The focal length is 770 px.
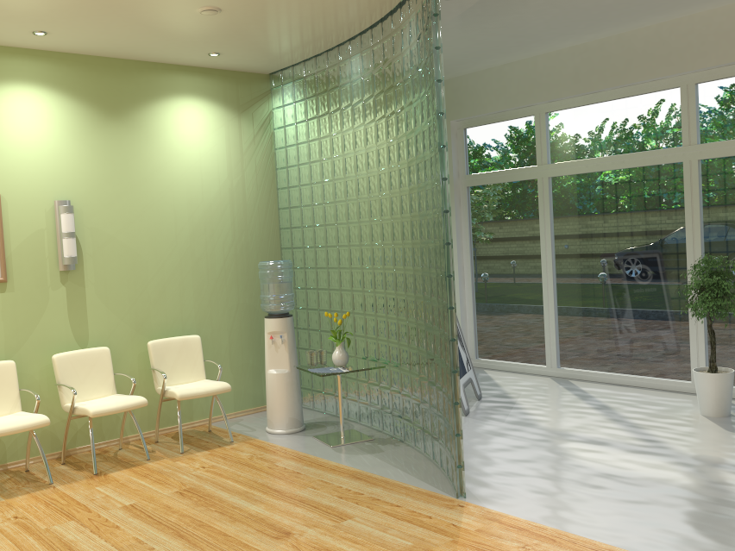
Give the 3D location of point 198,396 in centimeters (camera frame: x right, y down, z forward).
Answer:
(-138, 99, 624)

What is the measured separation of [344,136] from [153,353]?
8.24 feet

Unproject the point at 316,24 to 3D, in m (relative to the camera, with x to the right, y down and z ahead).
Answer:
(-0.40, -1.96, 5.96)

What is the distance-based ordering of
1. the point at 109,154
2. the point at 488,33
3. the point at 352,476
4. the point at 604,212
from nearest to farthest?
the point at 352,476
the point at 109,154
the point at 488,33
the point at 604,212

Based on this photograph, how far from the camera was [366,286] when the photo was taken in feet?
21.6

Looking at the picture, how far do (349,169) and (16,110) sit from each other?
2.75 metres

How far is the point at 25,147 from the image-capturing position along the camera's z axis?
607 cm

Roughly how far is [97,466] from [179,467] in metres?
0.71

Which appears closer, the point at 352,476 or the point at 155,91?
the point at 352,476

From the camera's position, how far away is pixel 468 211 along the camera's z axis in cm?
930

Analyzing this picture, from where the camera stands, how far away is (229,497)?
16.6 ft

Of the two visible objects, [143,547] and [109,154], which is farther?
[109,154]

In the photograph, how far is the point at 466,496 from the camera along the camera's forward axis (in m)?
4.87

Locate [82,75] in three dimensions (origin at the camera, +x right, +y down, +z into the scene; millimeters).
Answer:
(-2407, -1690, 6374)

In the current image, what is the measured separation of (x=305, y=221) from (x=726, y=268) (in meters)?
3.75

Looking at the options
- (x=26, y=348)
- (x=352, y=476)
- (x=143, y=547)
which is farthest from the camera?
(x=26, y=348)

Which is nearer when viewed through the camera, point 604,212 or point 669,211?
point 669,211

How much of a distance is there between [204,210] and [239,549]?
3.73 m

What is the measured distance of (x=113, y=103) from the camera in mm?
6554

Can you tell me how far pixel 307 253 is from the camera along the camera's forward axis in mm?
7361

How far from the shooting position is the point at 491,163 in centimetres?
900

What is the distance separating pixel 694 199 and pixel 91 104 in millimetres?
5500

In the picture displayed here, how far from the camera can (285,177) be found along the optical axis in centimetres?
756
